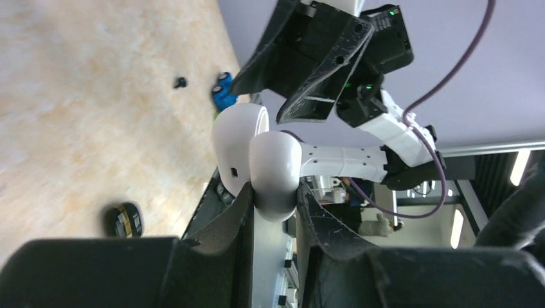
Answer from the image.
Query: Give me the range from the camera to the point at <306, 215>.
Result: 10.2 centimetres
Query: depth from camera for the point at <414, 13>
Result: 66.0 centimetres
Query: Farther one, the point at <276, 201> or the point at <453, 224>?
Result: The point at <453, 224>
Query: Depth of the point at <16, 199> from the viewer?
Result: 24.2 centimetres
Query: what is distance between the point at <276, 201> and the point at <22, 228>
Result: 26.0 centimetres
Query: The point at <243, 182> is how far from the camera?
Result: 14.1 centimetres
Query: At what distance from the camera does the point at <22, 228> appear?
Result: 24.4 centimetres
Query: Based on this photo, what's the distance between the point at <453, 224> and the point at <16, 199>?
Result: 555.4 centimetres
